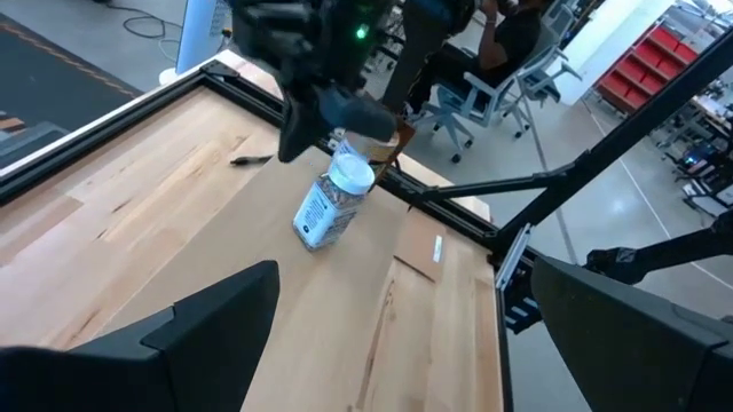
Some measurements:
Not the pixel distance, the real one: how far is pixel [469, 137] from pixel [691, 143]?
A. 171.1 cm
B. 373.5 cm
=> B.
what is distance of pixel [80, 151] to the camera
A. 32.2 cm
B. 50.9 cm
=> B.
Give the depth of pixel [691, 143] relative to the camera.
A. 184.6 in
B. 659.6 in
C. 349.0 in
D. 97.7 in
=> A.
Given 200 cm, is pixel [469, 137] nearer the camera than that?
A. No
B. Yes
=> A.
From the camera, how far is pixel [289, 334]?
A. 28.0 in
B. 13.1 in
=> B.
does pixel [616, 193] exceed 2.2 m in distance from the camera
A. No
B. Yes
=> B.
